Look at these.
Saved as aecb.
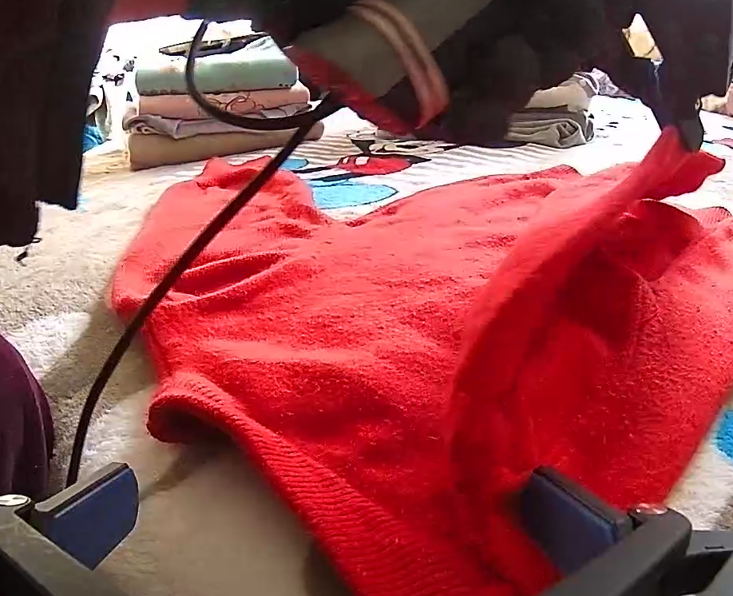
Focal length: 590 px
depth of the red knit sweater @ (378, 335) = 22.6 cm.
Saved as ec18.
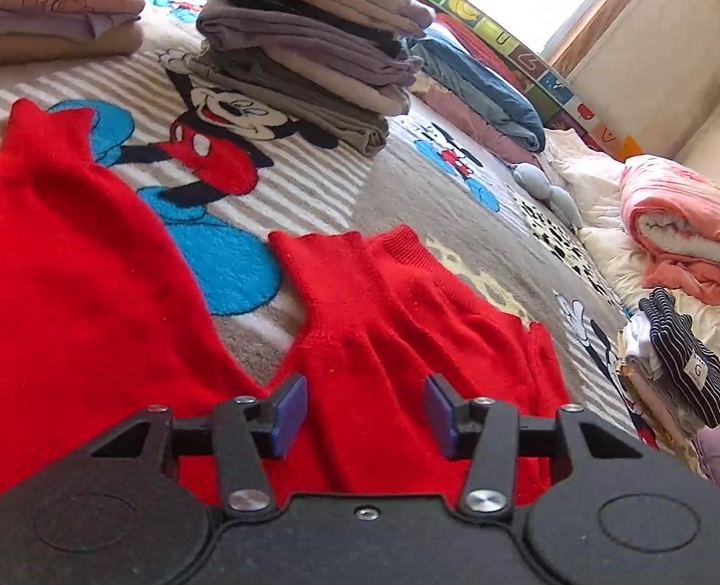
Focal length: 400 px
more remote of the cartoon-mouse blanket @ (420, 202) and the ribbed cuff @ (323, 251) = The cartoon-mouse blanket.
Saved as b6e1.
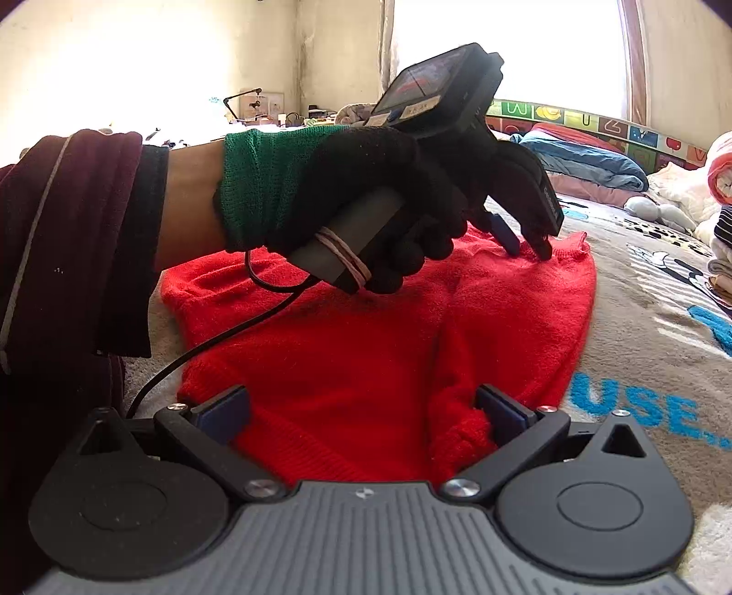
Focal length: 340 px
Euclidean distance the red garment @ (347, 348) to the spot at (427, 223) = 8.7 cm.
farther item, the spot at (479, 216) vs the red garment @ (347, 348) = The spot at (479, 216).
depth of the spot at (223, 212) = 14.1 cm.
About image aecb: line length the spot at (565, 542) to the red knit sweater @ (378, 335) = 13.0 cm.
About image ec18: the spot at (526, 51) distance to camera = 132.5 cm.
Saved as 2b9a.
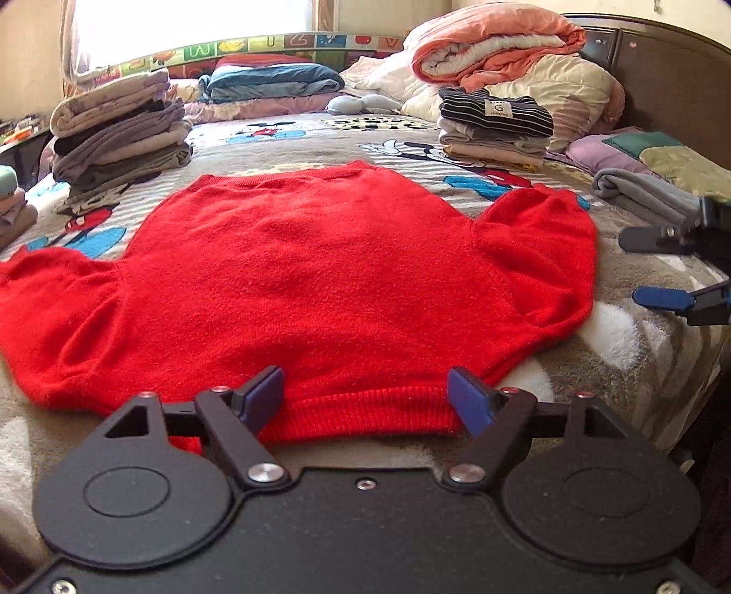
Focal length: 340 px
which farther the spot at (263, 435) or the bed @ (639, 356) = The bed @ (639, 356).
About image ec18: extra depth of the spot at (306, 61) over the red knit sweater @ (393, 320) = 15.4 cm.
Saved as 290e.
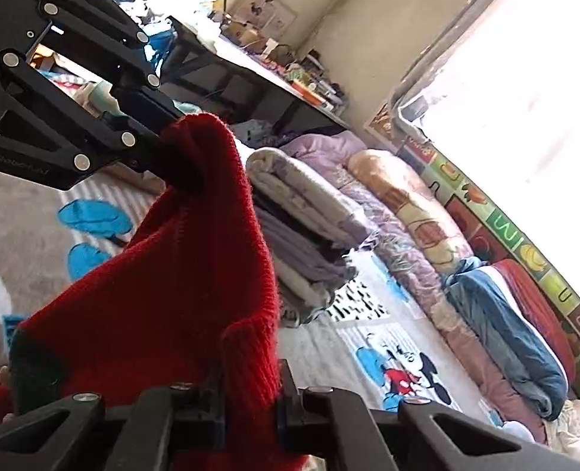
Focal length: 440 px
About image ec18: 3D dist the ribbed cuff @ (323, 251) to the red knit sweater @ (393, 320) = 6.1 cm.
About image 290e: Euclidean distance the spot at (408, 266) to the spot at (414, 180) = 49.1 cm.
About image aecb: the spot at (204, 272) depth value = 28.5 cm.
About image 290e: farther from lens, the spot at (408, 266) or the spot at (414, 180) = The spot at (414, 180).
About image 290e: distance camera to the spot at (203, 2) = 176.5 cm.
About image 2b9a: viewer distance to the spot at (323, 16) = 135.5 cm.
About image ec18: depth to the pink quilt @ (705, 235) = 69.9 cm.
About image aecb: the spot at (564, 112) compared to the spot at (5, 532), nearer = The spot at (5, 532).
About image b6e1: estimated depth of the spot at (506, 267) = 24.0 cm.
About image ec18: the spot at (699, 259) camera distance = 72.0 cm.
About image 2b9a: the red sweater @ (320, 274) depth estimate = 22.2 cm.
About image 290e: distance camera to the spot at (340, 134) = 197.8 cm.
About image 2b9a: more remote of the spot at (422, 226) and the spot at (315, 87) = The spot at (315, 87).
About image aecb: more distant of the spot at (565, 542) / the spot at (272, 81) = The spot at (272, 81).
